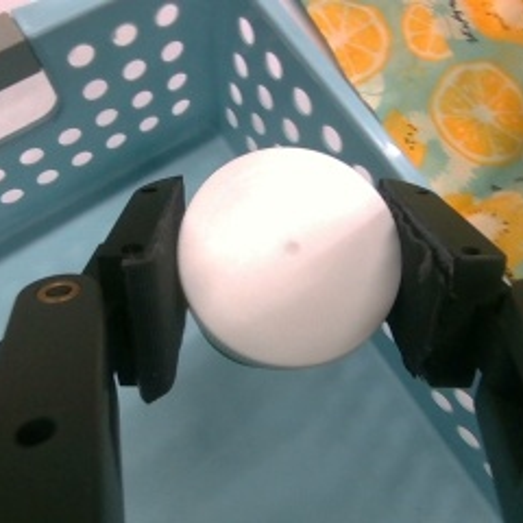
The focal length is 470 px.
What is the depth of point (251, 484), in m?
0.173
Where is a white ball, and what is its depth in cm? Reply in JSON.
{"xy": [290, 258], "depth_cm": 8.6}
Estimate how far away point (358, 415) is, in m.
0.183
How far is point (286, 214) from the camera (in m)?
0.089
